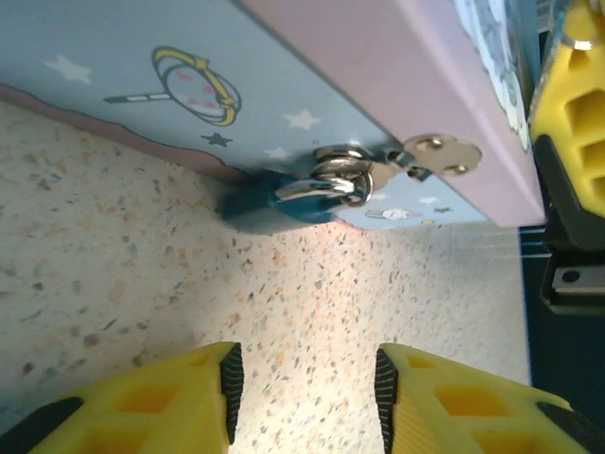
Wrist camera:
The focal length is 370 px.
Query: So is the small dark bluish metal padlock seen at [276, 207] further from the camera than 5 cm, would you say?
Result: yes
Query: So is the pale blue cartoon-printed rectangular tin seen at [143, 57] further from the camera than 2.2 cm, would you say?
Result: yes
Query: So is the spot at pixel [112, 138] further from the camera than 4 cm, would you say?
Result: yes
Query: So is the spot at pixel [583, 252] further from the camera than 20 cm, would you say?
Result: no
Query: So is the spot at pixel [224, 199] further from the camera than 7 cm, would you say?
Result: yes
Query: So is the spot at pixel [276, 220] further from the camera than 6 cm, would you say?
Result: yes
